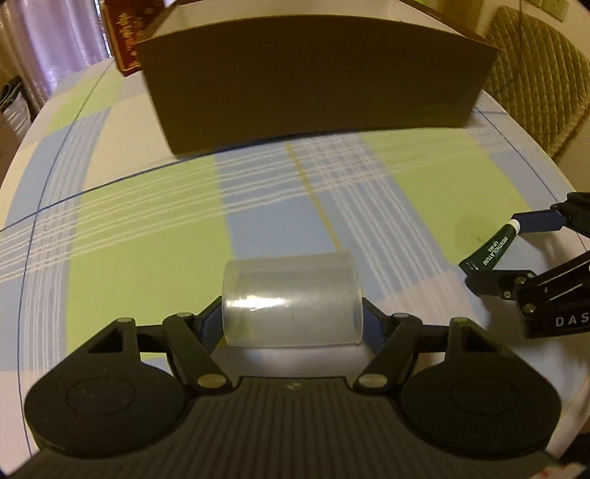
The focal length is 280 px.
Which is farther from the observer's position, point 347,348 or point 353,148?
point 353,148

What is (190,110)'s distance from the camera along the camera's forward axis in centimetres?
20.0

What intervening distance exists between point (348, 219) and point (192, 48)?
17.4cm

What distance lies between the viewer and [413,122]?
0.263 m

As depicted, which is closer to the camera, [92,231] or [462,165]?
[92,231]

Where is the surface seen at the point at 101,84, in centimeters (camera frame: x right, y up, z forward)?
(-34.5, 27.2, 34.9)

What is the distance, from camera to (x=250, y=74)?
7.27 inches

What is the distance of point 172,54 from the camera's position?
0.152 metres

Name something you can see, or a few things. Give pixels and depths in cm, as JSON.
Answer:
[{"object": "translucent plastic cup", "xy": [291, 302], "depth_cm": 13.4}, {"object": "checked tabletop", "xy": [155, 265], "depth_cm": 18.2}]

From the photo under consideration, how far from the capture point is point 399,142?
25.6 centimetres

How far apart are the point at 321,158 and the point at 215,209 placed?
0.340ft

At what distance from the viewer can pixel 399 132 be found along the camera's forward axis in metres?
0.266

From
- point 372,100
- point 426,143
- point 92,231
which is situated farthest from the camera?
point 426,143

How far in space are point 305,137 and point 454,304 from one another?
19.8 centimetres

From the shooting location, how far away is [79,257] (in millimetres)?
183

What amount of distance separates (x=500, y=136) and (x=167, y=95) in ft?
1.308

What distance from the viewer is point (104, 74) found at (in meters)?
0.375

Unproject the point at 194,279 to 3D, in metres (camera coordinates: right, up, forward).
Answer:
(-0.067, -0.030, 0.178)
